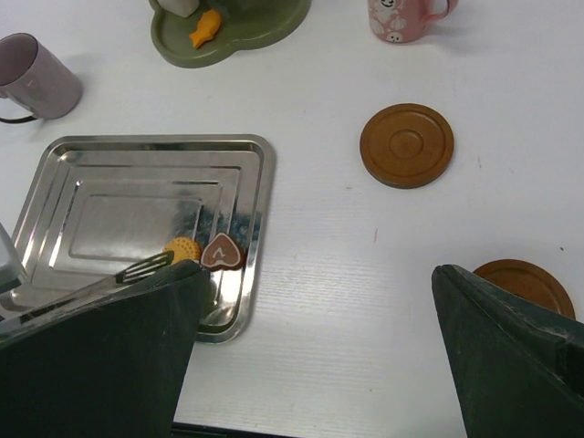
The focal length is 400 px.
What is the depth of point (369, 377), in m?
0.40
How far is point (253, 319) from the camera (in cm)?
43.6
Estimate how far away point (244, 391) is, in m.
0.41
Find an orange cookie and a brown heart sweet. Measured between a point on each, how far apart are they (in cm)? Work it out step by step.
Orange cookie: at (182, 249), depth: about 46.6 cm
Brown heart sweet: at (223, 251), depth: about 45.8 cm
Difference in the image plane: about 5.0 cm
Depth difference = 46.6 - 45.8 = 0.8 cm
Straight-line distance = sqrt(difference in the image plane^2 + depth difference^2) = sqrt(5.0^2 + 0.8^2) = 5.1 cm
